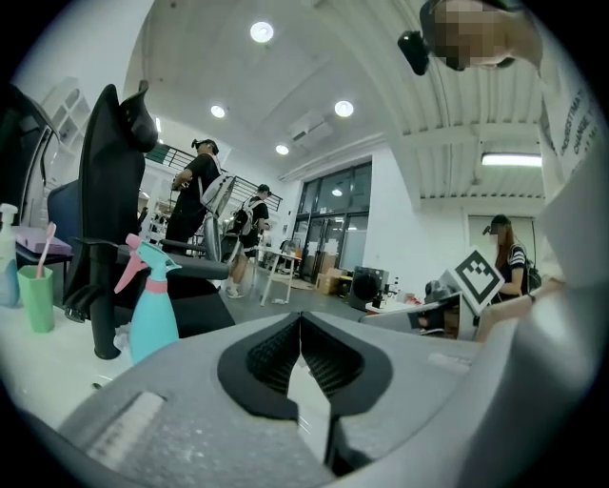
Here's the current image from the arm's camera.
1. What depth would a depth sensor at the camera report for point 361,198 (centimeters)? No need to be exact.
419 centimetres
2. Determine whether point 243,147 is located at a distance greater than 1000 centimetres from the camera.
No
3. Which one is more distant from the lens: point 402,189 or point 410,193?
Point 402,189
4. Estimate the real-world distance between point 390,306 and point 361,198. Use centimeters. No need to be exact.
386 centimetres
